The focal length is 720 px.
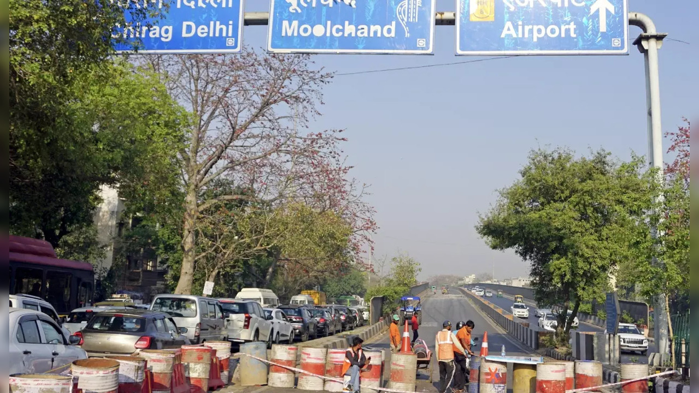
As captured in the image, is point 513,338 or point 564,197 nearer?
point 564,197

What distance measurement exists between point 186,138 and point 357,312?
2156 cm

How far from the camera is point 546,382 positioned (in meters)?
13.2

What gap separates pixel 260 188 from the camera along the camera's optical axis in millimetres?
32938

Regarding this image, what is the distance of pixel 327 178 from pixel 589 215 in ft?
38.9

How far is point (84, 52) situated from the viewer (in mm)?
12906

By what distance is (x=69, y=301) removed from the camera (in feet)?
79.0

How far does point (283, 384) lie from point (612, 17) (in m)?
9.32

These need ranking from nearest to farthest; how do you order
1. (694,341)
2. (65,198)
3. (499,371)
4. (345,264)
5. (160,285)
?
(694,341) < (499,371) < (65,198) < (345,264) < (160,285)

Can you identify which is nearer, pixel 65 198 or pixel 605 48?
pixel 605 48

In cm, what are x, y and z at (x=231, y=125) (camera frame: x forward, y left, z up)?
(3014, 496, 300)

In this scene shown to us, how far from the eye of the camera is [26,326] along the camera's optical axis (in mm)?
10180

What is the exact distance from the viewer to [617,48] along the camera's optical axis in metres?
12.2

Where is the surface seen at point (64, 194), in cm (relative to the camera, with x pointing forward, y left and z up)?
(2436, 967, 8)

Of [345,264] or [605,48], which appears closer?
[605,48]

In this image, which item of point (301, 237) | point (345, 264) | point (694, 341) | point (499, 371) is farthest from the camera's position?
point (345, 264)

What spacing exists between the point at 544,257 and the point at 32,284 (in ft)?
62.5

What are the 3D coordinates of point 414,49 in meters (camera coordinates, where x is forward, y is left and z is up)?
(12.13, -1.10, 2.48)

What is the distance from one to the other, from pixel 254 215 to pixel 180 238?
899cm

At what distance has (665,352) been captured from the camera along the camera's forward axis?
606 inches

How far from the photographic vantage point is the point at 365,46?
1218 cm

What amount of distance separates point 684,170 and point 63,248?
111 feet

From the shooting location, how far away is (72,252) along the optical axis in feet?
132
